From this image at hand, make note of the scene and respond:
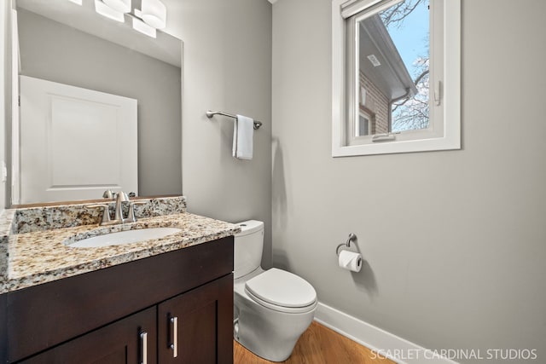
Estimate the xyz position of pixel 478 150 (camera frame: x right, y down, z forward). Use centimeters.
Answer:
(101, -15, 113)

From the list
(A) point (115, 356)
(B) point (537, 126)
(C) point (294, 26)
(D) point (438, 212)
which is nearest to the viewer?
(A) point (115, 356)

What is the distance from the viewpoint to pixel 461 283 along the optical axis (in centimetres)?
119

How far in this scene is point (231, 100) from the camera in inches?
66.6

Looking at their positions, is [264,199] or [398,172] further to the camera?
[264,199]

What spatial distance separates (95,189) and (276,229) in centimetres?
133

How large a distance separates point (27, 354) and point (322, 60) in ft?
6.44

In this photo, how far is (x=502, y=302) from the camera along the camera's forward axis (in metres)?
1.09

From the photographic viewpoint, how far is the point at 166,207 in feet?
4.35

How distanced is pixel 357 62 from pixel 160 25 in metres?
1.26

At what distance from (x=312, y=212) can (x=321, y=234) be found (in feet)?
0.56

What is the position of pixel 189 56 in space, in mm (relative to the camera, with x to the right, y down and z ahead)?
(-528, -796, 1460)

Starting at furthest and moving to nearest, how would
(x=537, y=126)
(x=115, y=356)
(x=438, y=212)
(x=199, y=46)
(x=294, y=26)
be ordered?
(x=294, y=26)
(x=199, y=46)
(x=438, y=212)
(x=537, y=126)
(x=115, y=356)

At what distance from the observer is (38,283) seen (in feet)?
1.82

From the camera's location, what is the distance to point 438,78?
4.14ft

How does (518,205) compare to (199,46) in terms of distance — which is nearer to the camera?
(518,205)

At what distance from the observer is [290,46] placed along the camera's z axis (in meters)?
1.88

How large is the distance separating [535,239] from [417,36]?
1215mm

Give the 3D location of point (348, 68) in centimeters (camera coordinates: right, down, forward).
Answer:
(53, -80, 162)

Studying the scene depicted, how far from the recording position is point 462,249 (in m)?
1.18

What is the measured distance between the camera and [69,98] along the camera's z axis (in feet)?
3.43

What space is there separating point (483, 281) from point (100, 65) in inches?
85.4

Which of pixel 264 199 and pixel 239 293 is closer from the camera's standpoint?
pixel 239 293
